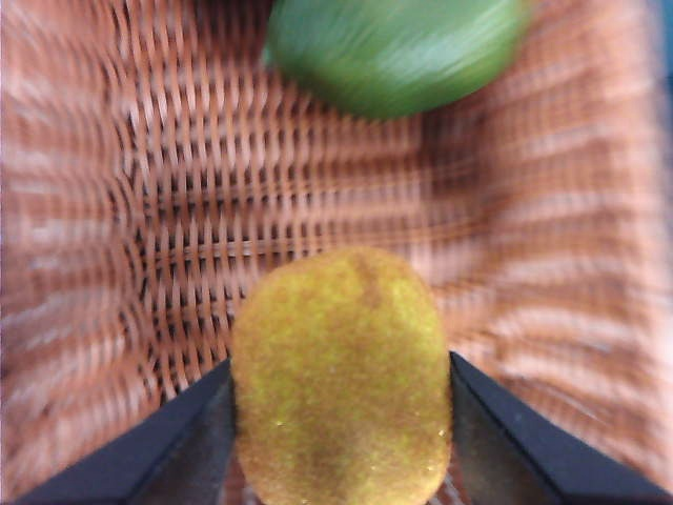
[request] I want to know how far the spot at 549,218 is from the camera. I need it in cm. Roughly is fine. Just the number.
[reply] 16
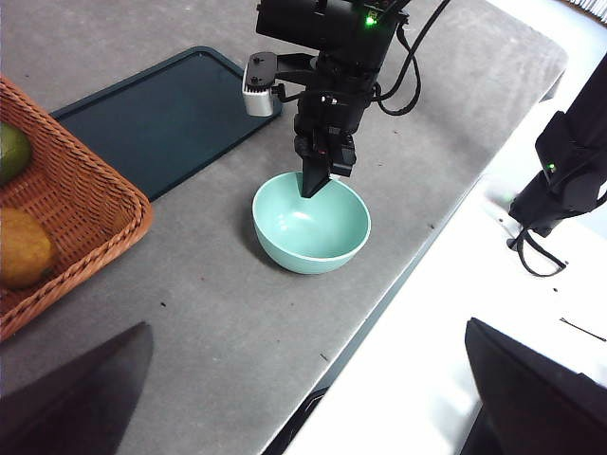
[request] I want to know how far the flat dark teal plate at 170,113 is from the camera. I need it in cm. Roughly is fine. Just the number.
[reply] 53
